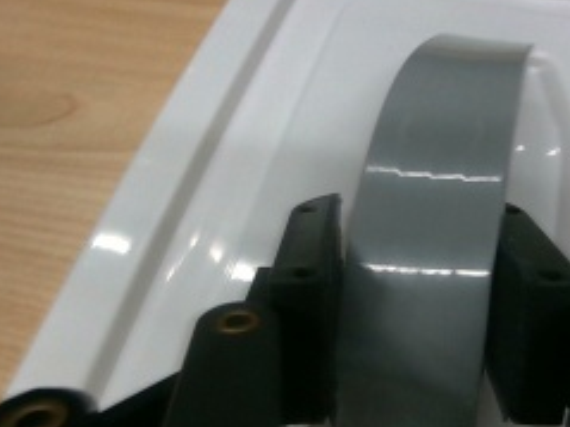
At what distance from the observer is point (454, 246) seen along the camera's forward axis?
83 millimetres

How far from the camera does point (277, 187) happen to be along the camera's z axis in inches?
5.72

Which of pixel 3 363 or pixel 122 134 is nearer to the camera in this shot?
pixel 3 363

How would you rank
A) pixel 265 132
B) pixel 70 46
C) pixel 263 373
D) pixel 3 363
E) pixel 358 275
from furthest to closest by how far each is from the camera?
pixel 70 46 > pixel 265 132 > pixel 3 363 > pixel 358 275 > pixel 263 373

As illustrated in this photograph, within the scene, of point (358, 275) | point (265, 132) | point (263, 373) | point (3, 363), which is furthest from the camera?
point (265, 132)

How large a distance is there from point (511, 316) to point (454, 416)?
1.9 centimetres

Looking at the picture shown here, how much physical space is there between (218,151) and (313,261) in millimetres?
82

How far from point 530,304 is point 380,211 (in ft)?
0.096

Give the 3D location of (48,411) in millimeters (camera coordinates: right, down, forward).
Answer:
(-27, 23, 63)

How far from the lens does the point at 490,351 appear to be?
8.3cm

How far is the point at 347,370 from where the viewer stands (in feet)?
0.275

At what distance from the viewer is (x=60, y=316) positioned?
5.31 inches

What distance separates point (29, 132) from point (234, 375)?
5.26 inches

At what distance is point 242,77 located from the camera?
0.549 feet

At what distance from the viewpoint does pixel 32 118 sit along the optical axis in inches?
6.67

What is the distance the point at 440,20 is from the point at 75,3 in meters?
0.129

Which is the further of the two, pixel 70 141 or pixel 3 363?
pixel 70 141

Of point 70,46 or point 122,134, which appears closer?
point 122,134

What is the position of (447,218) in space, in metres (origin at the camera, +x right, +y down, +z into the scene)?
(0.028, 0.001, 0.085)

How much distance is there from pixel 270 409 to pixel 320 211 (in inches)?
1.83

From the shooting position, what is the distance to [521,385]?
73 millimetres

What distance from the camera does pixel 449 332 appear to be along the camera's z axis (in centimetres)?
8.0

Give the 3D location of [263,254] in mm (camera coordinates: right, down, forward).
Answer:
(-5, 10, 135)
